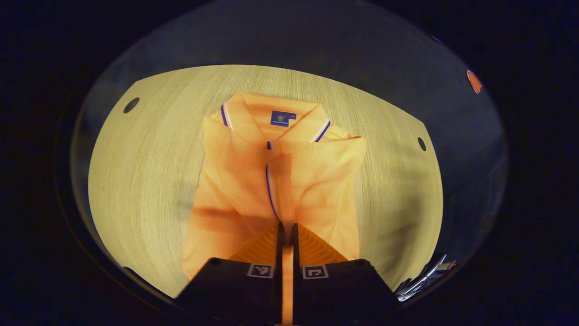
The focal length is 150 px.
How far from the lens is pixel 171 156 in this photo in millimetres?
165

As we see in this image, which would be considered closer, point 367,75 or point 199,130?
point 199,130

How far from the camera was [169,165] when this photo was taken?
160 mm

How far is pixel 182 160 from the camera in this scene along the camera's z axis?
0.168m

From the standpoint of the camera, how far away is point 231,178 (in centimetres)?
17.0

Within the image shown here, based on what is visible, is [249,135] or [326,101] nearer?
[249,135]

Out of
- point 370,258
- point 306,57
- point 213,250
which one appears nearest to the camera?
point 213,250

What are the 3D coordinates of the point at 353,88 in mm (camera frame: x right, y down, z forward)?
(170, -238, 309)

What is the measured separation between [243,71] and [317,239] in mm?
379

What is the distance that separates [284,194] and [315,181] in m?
0.050

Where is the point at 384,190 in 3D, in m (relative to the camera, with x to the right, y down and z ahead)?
(0.171, 0.049, 0.219)

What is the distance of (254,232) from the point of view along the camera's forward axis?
15.3 centimetres

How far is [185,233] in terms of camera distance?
0.135 metres

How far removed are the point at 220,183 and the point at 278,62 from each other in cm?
31.3

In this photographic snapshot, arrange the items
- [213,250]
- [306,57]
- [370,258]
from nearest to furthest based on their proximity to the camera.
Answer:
[213,250] → [370,258] → [306,57]

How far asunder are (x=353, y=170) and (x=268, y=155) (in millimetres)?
129

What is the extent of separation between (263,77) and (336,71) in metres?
0.171

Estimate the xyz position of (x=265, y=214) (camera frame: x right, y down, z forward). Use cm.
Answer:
(-2.9, 6.5, 16.2)

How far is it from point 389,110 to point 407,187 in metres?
0.255

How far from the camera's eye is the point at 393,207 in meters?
0.211

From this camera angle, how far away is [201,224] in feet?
0.475

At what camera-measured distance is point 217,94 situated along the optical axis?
22.0 centimetres
